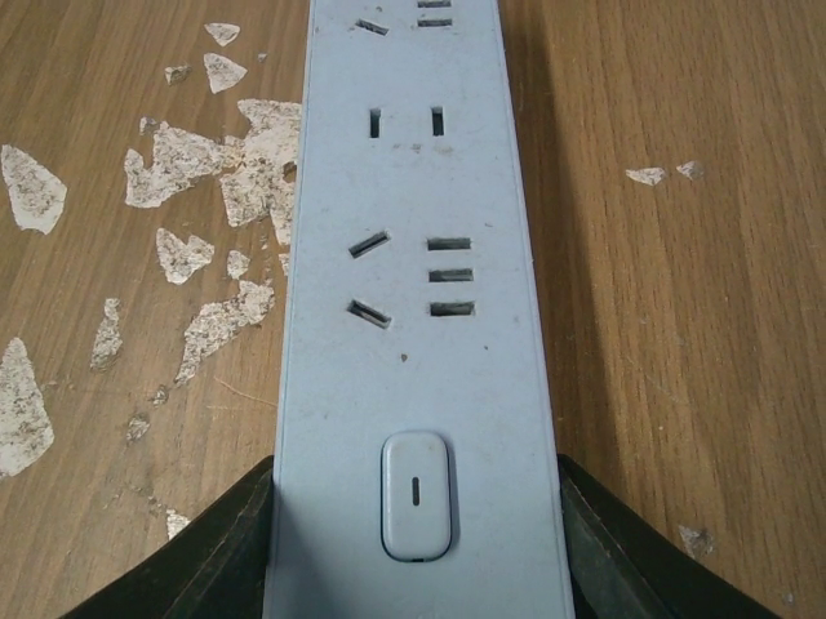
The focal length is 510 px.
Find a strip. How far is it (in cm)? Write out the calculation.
Location: (407, 258)
Endpoints: (287, 309), (538, 309)
Span in pixels = 538 - 287 = 251 px
Real span ≈ 4.6 cm
Depth = focal length · real span / span in pixels = 510 · 4.6 / 251 = 9.3 cm
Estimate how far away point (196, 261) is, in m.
0.128
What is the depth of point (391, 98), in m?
0.110
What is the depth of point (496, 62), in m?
0.112
